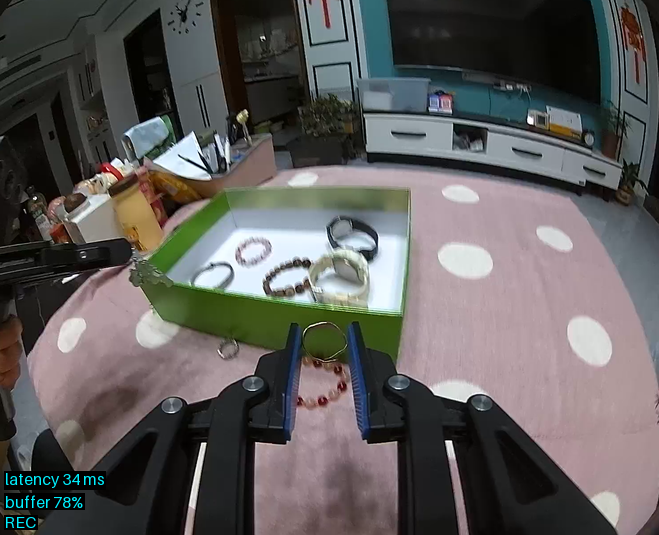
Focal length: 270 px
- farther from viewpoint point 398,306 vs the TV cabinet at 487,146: the TV cabinet at 487,146
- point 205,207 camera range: 35.2cm
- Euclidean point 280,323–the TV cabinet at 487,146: 183.2cm
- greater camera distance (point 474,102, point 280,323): point 474,102
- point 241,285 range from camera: 32.2cm
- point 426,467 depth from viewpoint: 4.7cm
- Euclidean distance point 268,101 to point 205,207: 336.5cm
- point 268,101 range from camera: 297.1cm
